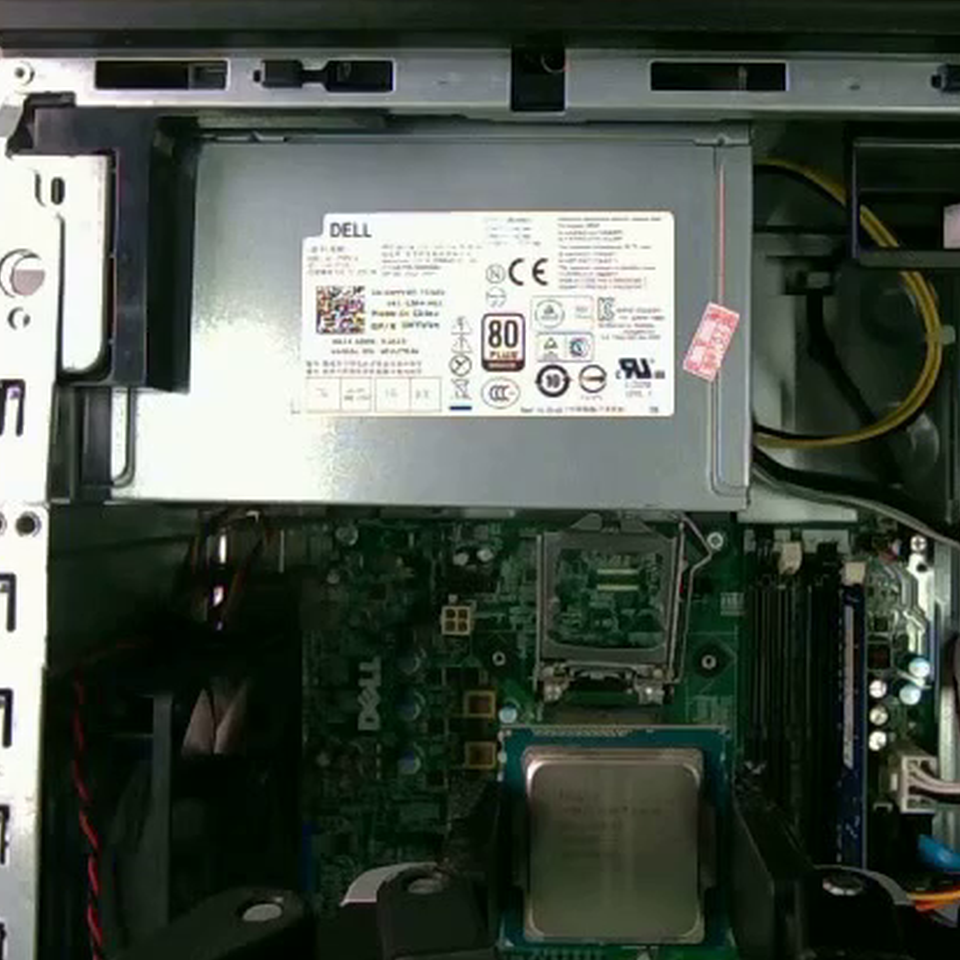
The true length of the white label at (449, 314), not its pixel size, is 0.077 metres.
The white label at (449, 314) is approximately 0.043 metres in width.
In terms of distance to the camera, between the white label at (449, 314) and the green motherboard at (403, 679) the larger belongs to the green motherboard.
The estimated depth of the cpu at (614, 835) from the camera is 0.151 metres.
